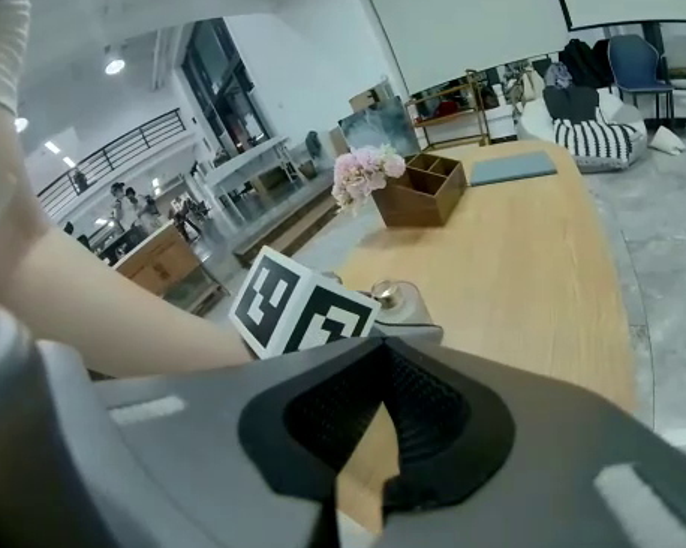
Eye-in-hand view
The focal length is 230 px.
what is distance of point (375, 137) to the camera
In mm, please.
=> 1750
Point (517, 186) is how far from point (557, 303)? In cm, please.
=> 32.1
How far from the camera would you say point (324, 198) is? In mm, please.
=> 2288
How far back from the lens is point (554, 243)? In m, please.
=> 0.244
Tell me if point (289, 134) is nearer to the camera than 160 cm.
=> no
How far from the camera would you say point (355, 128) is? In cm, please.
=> 179.4
